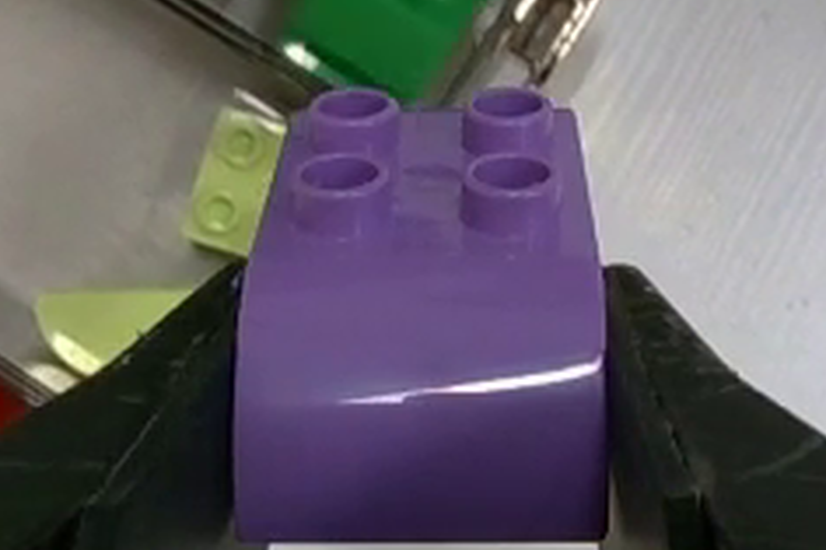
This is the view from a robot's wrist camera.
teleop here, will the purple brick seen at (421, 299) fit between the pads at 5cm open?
yes
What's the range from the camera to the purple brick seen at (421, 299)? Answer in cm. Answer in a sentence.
That's 11.9cm.
